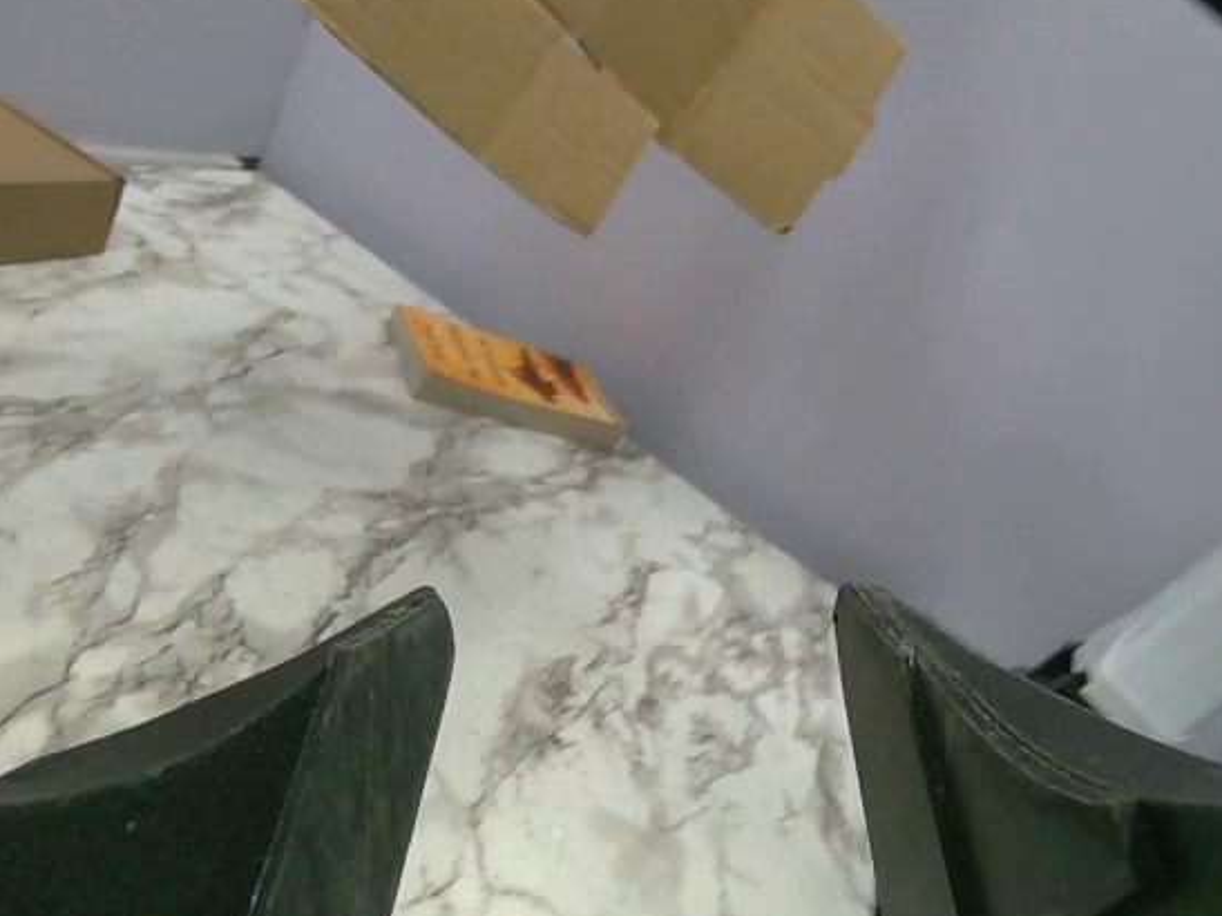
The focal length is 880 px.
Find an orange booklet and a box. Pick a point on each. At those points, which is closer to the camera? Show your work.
Orange booklet: at (461, 367), depth ≈ 64.5 cm
Box: at (555, 59), depth ≈ 25.9 cm
Depths: 25.9 < 64.5
Answer: box
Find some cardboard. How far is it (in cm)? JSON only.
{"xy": [39, 204], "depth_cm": 47.9}
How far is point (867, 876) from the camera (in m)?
0.48
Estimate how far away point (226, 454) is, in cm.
46.1
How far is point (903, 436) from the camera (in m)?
0.74
